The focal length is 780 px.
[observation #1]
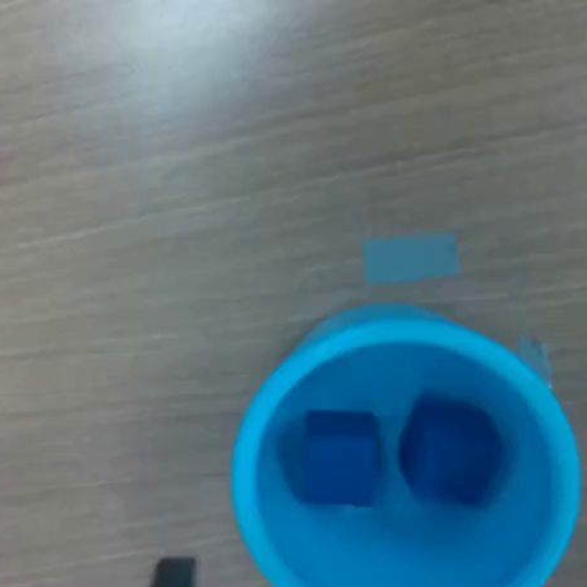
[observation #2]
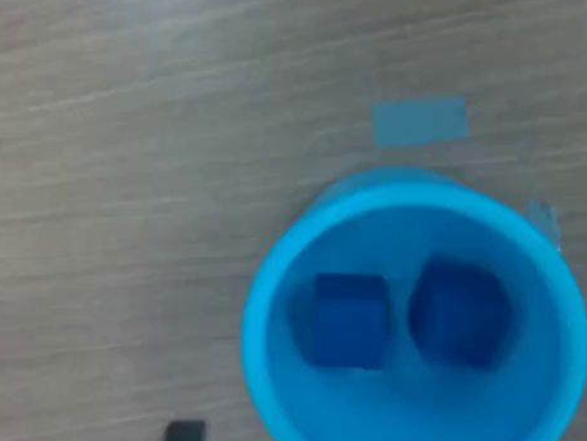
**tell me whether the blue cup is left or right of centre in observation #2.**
Right

